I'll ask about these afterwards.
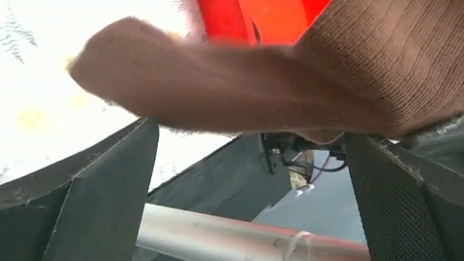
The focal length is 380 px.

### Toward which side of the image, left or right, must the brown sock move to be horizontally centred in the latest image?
Left

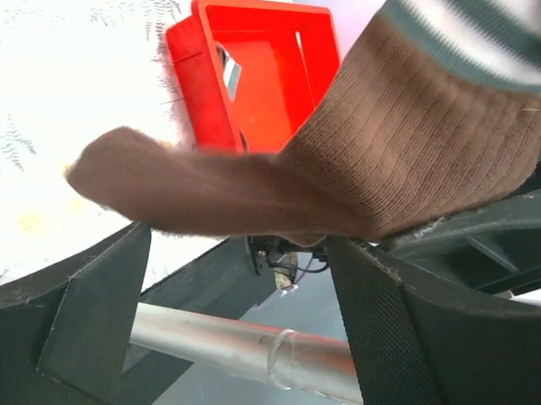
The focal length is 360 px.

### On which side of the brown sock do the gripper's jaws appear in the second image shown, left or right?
Left

